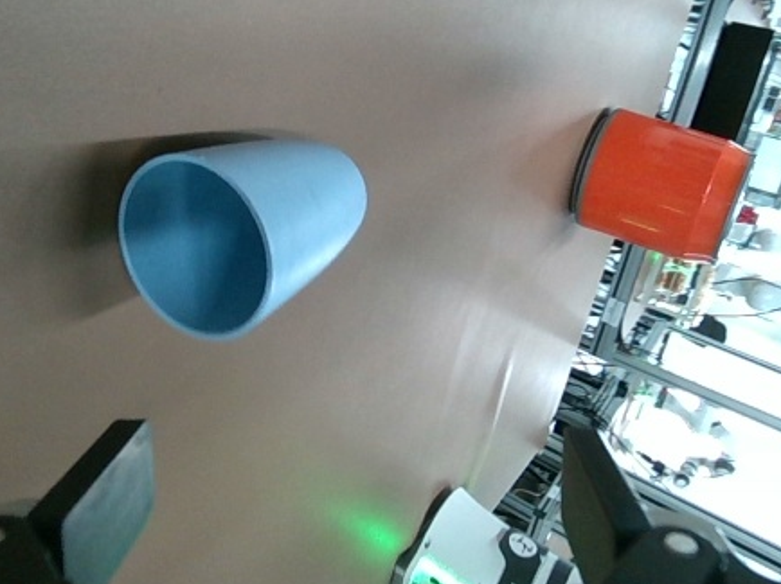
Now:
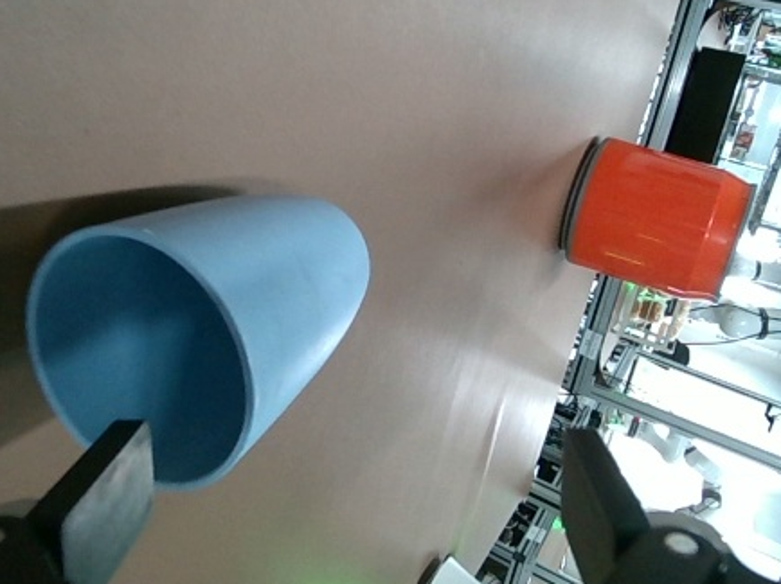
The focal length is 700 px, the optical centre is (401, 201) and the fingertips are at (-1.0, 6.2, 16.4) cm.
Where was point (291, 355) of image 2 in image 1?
[299, 251]
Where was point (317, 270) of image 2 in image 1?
[323, 195]
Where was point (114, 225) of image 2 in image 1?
[181, 154]
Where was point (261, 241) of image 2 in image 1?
[283, 172]
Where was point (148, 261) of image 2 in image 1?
[204, 185]
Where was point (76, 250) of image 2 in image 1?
[154, 170]
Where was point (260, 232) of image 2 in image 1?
[282, 165]
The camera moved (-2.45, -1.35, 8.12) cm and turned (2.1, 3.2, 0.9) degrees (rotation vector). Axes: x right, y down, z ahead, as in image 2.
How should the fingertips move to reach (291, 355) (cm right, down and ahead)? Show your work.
Match in image 1: (299, 251)
Lens distortion: small
With the camera's turn undone = (299, 251) rotated by (-2.1, -3.2, -0.9) degrees = (259, 279)
Disparity in y = 279 - 355 = -76 px
Pixels from centre = 279 - 201 = 78 px
Depth = (focal length × move down - pixels from centre × move ahead) / disparity = (700 × (-1.35) - 78 × 8.12) / (-76) = (-945 - 633.36) / (-76) = -1578.36 / (-76) = 20.8 cm
Right of the camera = (x - centre x) × depth / focal length = (291 - 401) × 20.8 / 700 = -3.3 cm
Down from the camera = (y - centre y) × depth / focal length = (355 - 201) × 20.8 / 700 = 4.6 cm
Offset = (right, down, depth) - fingertips = (-3.3, 4.6, 20.8) - (-1.0, 6.2, 16.4) = (-2.3, -1.6, 4.4) cm
Between the fingers? no
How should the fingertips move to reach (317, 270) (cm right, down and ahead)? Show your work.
Match in image 1: (323, 195)
Lens distortion: small
With the camera's turn undone = (323, 195) rotated by (-2.1, -3.2, -0.9) degrees = (283, 222)
Disparity in y = 222 - 270 = -48 px
Pixels from centre = 222 - 201 = 21 px
Depth = (focal length × move down - pixels from centre × move ahead) / disparity = (700 × (-1.35) - 21 × 8.12) / (-48) = (-945 - 170.52) / (-48) = -1115.52 / (-48) = 23.2 cm
Right of the camera = (x - centre x) × depth / focal length = (317 - 401) × 23.2 / 700 = -2.8 cm
Down from the camera = (y - centre y) × depth / focal length = (270 - 201) × 23.2 / 700 = 2.3 cm
Offset = (right, down, depth) - fingertips = (-2.8, 2.3, 23.2) - (-1.0, 6.2, 16.4) = (-1.8, -3.9, 6.8) cm
Between the fingers? no
